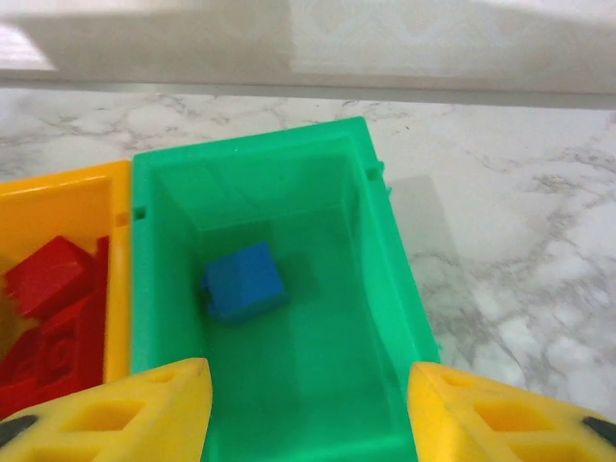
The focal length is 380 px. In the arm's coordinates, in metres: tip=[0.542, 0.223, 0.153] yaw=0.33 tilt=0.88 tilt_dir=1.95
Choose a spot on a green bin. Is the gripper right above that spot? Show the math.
Green bin: at (311, 375)
Going straight down, the gripper lands at: (324, 401)
Gap right in the image ≈ -0.007 m
Gap up in the image ≈ 0.014 m
Image right, in the arm's axes = (cos(yaw), sin(yaw)) = (cos(0.33), sin(0.33)) = (0.946, 0.324)
Image up, in the arm's axes = (-sin(yaw), cos(yaw)) = (-0.324, 0.946)
Move = gap right × image right + gap up × image up = -0.007 × (0.946, 0.324) + 0.014 × (-0.324, 0.946) = (-0.011, 0.011) m
Goal = tip + move = (0.542, 0.223) + (-0.011, 0.011) = (0.531, 0.234) m
Length of the move = √((-0.011)² + 0.011²) = 0.016 m
Lined up (within 0.02 m)? 0.016 < 0.02, so yes
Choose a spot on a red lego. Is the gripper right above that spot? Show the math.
Red lego: at (54, 276)
Going straight down, the gripper lands at: (324, 401)
Gap right in the image ≈ -0.153 m
Gap up in the image ≈ 0.063 m
Image right, in the arm's axes = (cos(yaw), sin(yaw)) = (cos(0.33), sin(0.33)) = (0.946, 0.324)
Image up, in the arm's axes = (-sin(yaw), cos(yaw)) = (-0.324, 0.946)
Move = gap right × image right + gap up × image up = -0.153 × (0.946, 0.324) + 0.063 × (-0.324, 0.946) = (-0.165, 0.010) m
Goal = tip + move = (0.542, 0.223) + (-0.165, 0.010) = (0.377, 0.233) m
Length of the move = √((-0.165)² + 0.010²) = 0.165 m
Lined up (within 0.02 m)? 0.165 ≥ 0.02, so no
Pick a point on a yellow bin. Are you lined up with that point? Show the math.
Yellow bin: at (82, 206)
Going straight down, the gripper lands at: (324, 401)
Gap right in the image ≈ -0.128 m
Gap up in the image ≈ 0.093 m
Image right, in the arm's axes = (cos(yaw), sin(yaw)) = (cos(0.33), sin(0.33)) = (0.946, 0.324)
Image up, in the arm's axes = (-sin(yaw), cos(yaw)) = (-0.324, 0.946)
Move = gap right × image right + gap up × image up = -0.128 × (0.946, 0.324) + 0.093 × (-0.324, 0.946) = (-0.151, 0.047) m
Goal = tip + move = (0.542, 0.223) + (-0.151, 0.047) = (0.391, 0.270) m
Length of the move = √((-0.151)² + 0.047²) = 0.158 m
Lined up (within 0.02 m)? 0.158 ≥ 0.02, so no
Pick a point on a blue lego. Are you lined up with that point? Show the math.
Blue lego: at (243, 281)
Going straight down, the gripper lands at: (324, 401)
Gap right in the image ≈ -0.043 m
Gap up in the image ≈ 0.059 m
Image right, in the arm's axes = (cos(yaw), sin(yaw)) = (cos(0.33), sin(0.33)) = (0.946, 0.324)
Image up, in the arm's axes = (-sin(yaw), cos(yaw)) = (-0.324, 0.946)
Move = gap right × image right + gap up × image up = -0.043 × (0.946, 0.324) + 0.059 × (-0.324, 0.946) = (-0.060, 0.042) m
Goal = tip + move = (0.542, 0.223) + (-0.060, 0.042) = (0.482, 0.265) m
Length of the move = √((-0.060)² + 0.042²) = 0.073 m
Lined up (within 0.02 m)? 0.073 ≥ 0.02, so no
